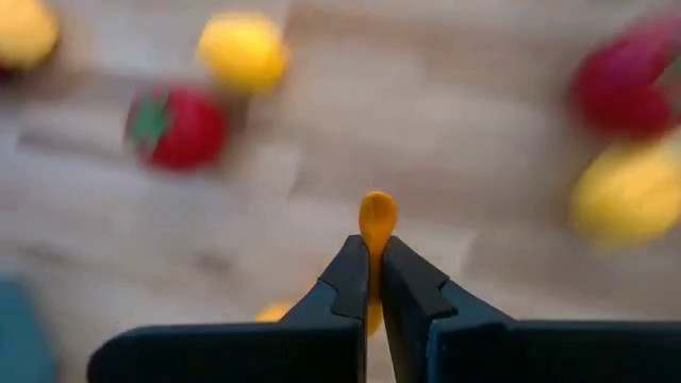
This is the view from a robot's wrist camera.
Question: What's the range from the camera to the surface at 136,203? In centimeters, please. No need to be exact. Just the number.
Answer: 31

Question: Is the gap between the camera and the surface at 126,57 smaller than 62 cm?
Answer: Yes.

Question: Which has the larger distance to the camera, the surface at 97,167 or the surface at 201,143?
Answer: surface at 97,167

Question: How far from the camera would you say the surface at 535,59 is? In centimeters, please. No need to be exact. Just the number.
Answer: 25

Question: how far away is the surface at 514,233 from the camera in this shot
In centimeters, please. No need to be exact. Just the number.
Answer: 25

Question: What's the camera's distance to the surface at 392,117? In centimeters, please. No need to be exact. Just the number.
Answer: 27

